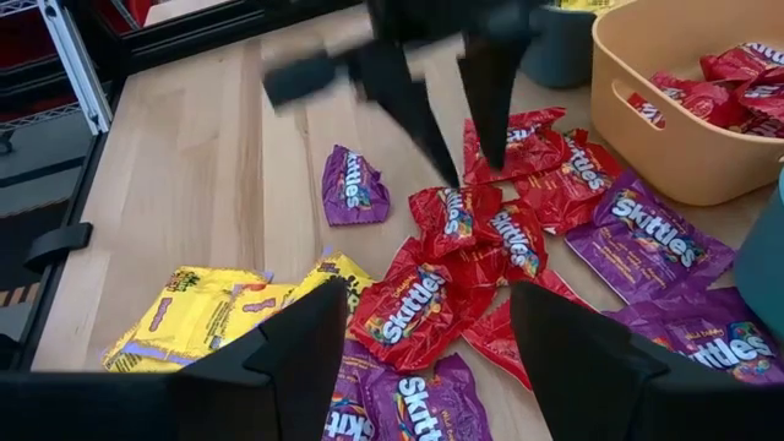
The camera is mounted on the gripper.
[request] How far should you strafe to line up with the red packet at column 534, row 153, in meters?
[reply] Right: 0.093 m
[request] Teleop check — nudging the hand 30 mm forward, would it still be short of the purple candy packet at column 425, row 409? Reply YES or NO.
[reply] YES
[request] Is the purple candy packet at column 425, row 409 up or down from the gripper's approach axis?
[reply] Down
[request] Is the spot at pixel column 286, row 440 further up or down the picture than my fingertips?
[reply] Down
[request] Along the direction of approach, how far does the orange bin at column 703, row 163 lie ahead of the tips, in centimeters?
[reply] Roughly 12.7 cm
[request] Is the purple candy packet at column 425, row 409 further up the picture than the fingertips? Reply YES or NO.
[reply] NO
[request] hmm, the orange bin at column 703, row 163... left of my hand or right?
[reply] Right
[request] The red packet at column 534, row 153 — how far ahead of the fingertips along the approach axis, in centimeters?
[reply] Roughly 20.1 cm
